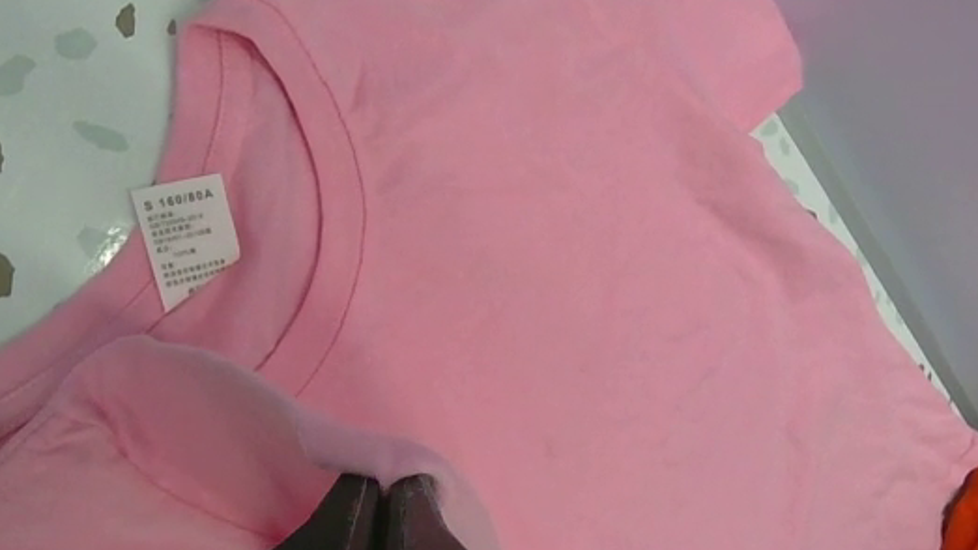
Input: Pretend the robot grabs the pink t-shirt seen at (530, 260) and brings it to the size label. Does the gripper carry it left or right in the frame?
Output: left
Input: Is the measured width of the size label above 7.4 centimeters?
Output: no
